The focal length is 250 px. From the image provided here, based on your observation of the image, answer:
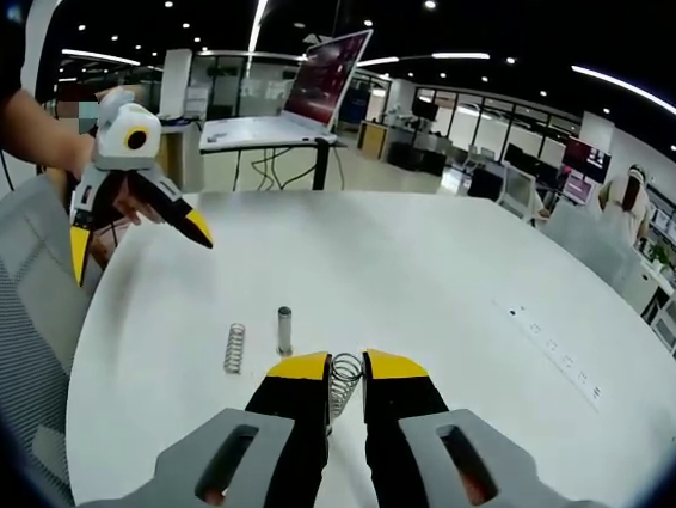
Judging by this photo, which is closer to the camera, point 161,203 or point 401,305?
point 161,203

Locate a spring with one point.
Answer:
[345, 372]

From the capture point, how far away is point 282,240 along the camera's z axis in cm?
40.6

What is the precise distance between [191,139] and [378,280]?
2182 mm

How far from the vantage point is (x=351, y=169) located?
13.442ft

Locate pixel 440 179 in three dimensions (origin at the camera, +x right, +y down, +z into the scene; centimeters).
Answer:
(209.4, -150.2, 474.6)

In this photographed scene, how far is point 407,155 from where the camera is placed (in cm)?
479.4

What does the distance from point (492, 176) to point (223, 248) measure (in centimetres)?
468.5

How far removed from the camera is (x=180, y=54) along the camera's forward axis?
11.016 ft

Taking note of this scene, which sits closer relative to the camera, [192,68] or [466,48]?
[466,48]

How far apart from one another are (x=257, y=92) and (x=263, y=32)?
4.848 feet

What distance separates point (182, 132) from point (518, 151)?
551.8 centimetres

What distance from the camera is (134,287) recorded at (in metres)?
0.25

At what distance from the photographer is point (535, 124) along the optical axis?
12.688 ft

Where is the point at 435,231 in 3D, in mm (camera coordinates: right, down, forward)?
(219, -50, 541)

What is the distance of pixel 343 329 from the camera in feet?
0.89

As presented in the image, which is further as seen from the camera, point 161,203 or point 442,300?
point 442,300

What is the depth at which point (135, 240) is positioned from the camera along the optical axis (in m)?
0.32
